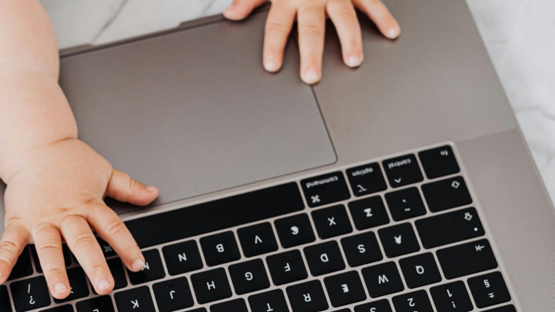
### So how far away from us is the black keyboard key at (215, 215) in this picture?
Depth: 58.1 cm.

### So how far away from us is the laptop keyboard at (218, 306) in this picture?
Depth: 56.2 cm.

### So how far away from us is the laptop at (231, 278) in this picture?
Depth: 56.8 cm.

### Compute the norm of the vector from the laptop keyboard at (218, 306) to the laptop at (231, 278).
About 1.5 cm apart.

